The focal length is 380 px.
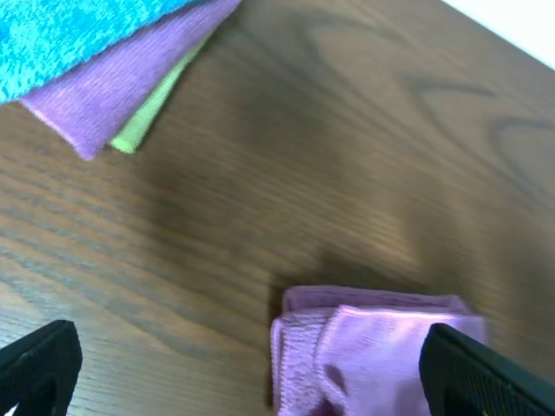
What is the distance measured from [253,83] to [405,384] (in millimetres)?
222

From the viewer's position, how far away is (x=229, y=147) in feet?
0.832

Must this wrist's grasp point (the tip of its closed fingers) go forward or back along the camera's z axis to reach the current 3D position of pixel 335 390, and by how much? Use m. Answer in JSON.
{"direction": "forward", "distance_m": 0.118}

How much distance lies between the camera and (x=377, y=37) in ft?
1.046

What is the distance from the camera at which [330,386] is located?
212mm

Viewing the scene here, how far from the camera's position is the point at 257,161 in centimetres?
26.0

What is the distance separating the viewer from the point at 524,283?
34.4cm

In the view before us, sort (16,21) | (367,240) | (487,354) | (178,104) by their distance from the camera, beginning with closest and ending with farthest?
(487,354) → (16,21) → (178,104) → (367,240)

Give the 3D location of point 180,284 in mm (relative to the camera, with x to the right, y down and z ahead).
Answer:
(-60, 48, 228)

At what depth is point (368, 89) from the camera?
0.307m

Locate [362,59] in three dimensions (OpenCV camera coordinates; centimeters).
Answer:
(6.8, -12.0, 30.9)

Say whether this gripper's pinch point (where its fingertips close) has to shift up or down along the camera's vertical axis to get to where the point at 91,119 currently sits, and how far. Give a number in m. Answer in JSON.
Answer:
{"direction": "up", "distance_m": 0.079}

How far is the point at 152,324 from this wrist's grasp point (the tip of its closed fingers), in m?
0.145

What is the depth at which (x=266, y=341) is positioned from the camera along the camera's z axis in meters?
0.245

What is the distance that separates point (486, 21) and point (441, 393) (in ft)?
1.303

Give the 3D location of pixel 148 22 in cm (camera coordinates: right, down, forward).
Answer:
(-5.9, -8.5, 16.6)

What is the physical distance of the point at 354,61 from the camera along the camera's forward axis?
0.306m

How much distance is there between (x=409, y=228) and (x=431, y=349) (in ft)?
0.722

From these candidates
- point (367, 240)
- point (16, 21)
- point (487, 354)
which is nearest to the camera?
point (487, 354)

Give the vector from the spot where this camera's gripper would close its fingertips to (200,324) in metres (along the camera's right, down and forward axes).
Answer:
(-0.039, 0.038, 0.135)

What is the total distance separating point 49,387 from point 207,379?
6.35 inches

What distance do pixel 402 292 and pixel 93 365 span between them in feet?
0.720

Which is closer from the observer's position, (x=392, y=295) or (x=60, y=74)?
(x=60, y=74)

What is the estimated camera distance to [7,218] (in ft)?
0.641

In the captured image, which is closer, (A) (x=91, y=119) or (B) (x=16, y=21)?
(B) (x=16, y=21)

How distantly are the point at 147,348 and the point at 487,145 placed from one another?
32.8 cm

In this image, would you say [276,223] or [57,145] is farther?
[276,223]
